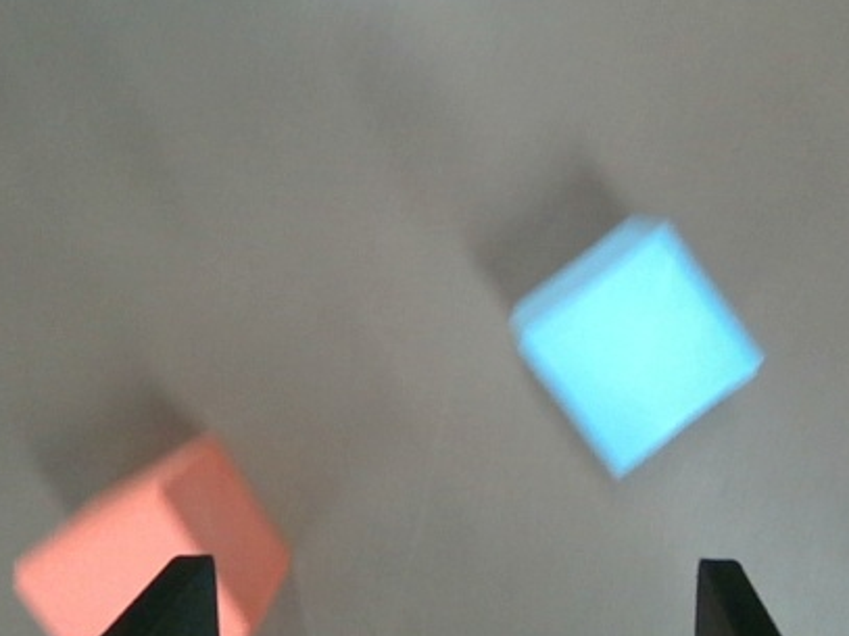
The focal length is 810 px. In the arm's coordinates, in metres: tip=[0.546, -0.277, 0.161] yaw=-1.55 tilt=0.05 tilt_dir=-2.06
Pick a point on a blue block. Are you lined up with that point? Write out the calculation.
Blue block: pixel (637, 340)
Spot straight below the gripper: (463, 404)
Offset right in the picture ≈ 0.060 m
Offset up in the picture ≈ 0.035 m
Picture right, in the arm's axes = (cos(yaw), sin(yaw)) = (cos(-1.55), sin(-1.55)) = (0.021, -1.000)
Picture up, in the arm's axes = (-sin(yaw), cos(yaw)) = (1.000, 0.021)
Move = offset right × picture right + offset up × picture up = 0.060 × (0.021, -1.000) + 0.035 × (1.000, 0.021) = (0.036, -0.059) m
Target = tip + move = (0.546, -0.277) + (0.036, -0.059) = (0.582, -0.336) m
Length of the move = √(0.036² + (-0.059)²) = 0.069 m
Lined up (within 0.02 m)? 0.069 ≥ 0.02, so no
